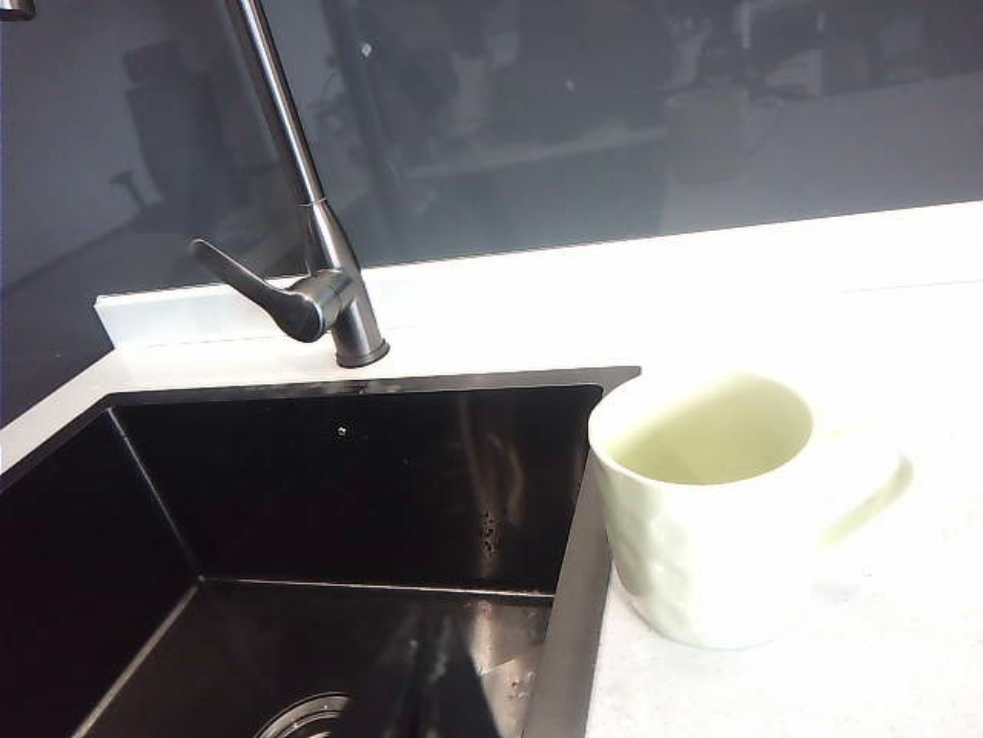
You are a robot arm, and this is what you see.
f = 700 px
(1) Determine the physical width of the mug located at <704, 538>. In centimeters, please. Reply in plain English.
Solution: The physical width of the mug located at <704, 538> comes out to 10.8 centimeters.
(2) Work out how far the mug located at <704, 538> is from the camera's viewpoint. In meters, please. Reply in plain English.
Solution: From where the picture was taken, the mug located at <704, 538> is about 0.256 meters away.
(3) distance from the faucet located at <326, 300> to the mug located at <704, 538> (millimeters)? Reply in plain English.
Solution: A straight line from the faucet located at <326, 300> to the mug located at <704, 538> would be 374 millimeters long.
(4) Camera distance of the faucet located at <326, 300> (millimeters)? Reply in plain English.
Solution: The range from the camera to the faucet located at <326, 300> is 544 millimeters.
